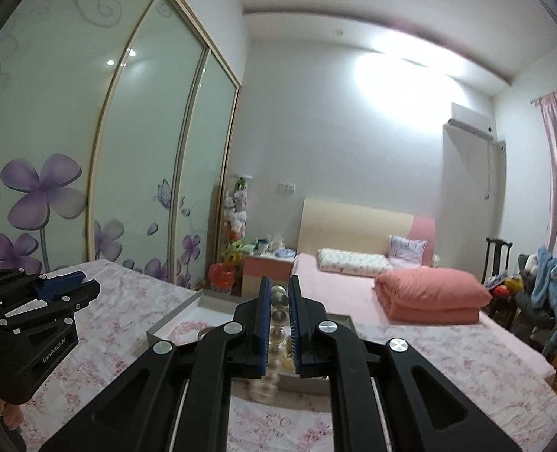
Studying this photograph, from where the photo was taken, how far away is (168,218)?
1546 mm

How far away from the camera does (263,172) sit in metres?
2.33

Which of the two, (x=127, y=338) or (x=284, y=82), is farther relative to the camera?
(x=284, y=82)

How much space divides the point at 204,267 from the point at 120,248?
1194 mm

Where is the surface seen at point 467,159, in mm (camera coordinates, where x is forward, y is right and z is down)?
(1988, 2294, -814)

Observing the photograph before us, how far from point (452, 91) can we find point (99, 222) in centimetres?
372.2

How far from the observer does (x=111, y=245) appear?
99.8 cm

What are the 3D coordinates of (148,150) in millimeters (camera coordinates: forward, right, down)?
(1189, -797, -465)

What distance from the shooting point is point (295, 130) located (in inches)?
88.73

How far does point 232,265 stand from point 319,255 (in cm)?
83.9

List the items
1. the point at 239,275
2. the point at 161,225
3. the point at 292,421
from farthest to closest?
1. the point at 239,275
2. the point at 161,225
3. the point at 292,421

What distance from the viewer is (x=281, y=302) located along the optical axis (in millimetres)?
119

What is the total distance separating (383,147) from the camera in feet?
7.01

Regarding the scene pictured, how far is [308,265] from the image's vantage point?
1.92 meters

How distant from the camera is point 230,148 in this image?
236.1 centimetres

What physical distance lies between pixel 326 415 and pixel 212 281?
6.417 feet

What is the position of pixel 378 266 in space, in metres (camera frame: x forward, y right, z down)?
(1.774, 0.839, 0.341)

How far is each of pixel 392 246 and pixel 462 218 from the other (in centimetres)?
107.0

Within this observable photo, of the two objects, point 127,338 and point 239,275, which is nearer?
point 127,338

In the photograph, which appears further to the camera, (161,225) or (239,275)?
(239,275)

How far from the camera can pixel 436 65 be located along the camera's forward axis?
182.9cm

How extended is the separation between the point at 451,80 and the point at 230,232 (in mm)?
3433

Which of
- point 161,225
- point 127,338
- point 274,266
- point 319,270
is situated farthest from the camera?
point 274,266
